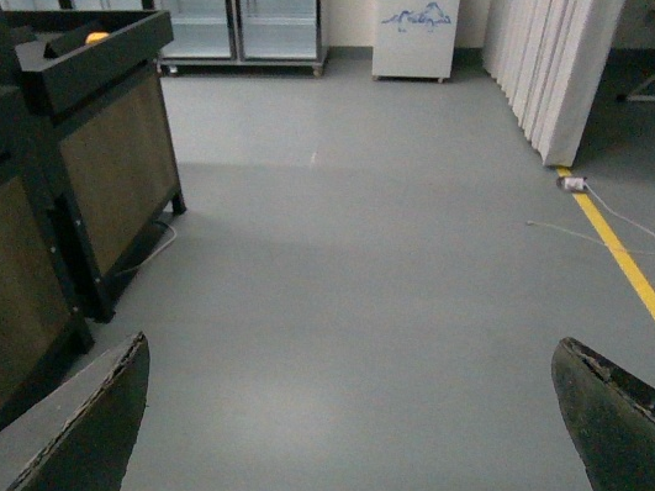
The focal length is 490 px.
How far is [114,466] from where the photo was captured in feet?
0.277

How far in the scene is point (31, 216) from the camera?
1.049 meters

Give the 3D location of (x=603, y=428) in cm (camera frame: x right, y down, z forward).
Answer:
(4.8, 3.2, 8.6)

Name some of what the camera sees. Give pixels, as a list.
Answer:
- white-blue freezer (417, 6)
- small yellow-orange fruit (95, 36)
- white folding partition (558, 38)

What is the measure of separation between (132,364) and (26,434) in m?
0.023

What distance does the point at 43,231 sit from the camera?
1.091 meters

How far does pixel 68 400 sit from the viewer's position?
0.075 metres

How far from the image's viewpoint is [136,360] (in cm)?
9.1

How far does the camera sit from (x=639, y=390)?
83 millimetres

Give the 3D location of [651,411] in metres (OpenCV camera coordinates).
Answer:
(0.050, 0.026, 0.078)

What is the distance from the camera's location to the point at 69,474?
0.234ft

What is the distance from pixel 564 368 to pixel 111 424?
0.279ft

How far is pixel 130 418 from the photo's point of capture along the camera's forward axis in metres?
0.089

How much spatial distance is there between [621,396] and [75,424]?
0.285 ft
